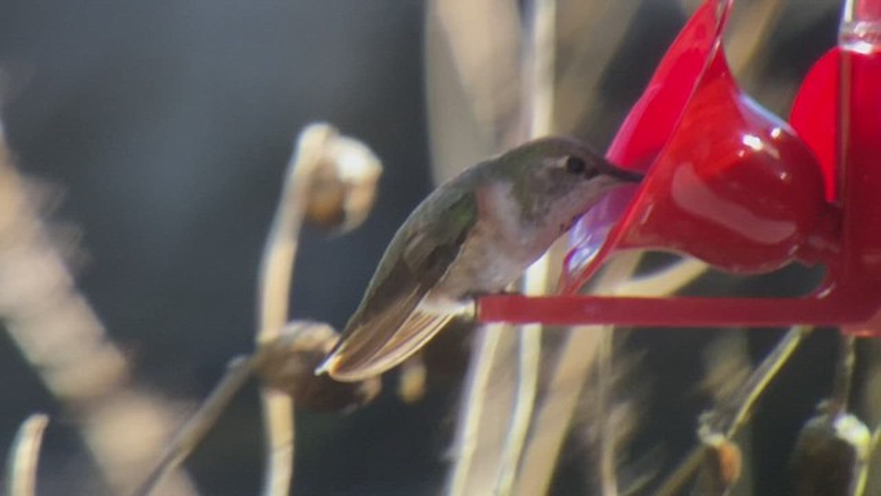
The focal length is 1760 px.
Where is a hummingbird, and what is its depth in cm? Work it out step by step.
Position in the image: (470, 248)
Opposite edges: (315, 372), (588, 146)
Apparent span = sqrt((588 - 315)^2 + (372 - 146)^2) = 354 px
Real span ≈ 7.9 cm
Distance from the camera = focal length * real span / apparent span = 1760 * 7.9 / 354 = 39.3 cm
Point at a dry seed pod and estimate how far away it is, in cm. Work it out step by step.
Position in the image: (302, 364)
Opposite edges: (267, 342), (362, 404)
Apparent span = sqrt((362 - 267)^2 + (404 - 342)^2) = 113 px
Real span ≈ 3.1 cm
Distance from the camera = focal length * real span / apparent span = 1760 * 3.1 / 113 = 48.3 cm
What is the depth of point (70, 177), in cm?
45.3
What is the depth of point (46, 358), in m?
0.45
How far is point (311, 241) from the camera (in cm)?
47.7
